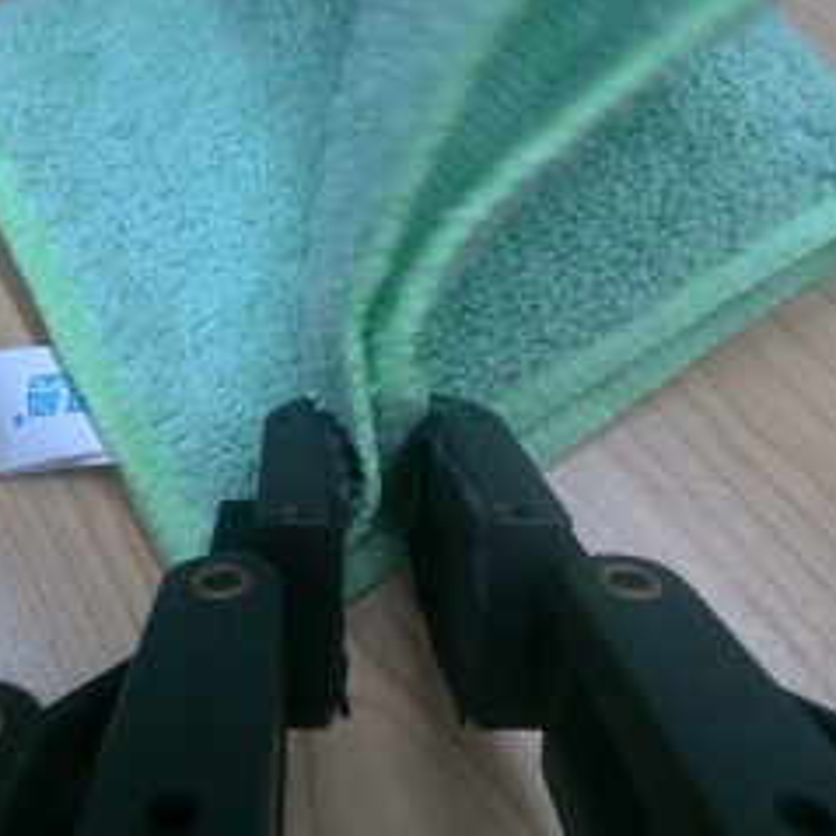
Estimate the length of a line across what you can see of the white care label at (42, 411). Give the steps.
Actual span ≈ 2.0 cm
Opposite edges: (35, 346), (49, 471)
Apparent span = sqrt((49 - 35)^2 + (471 - 346)^2) = 126 px
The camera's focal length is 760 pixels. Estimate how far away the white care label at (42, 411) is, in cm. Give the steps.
Distance = focal length * actual span / apparent span = 760 * 2.0 / 126 = 12.1 cm
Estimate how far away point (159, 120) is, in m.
0.123
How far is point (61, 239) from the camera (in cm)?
11.9
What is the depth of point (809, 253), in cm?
9.5
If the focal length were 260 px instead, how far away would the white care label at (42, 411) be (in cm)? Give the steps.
Distance = focal length * actual span / apparent span = 260 * 2.0 / 126 = 4.1 cm
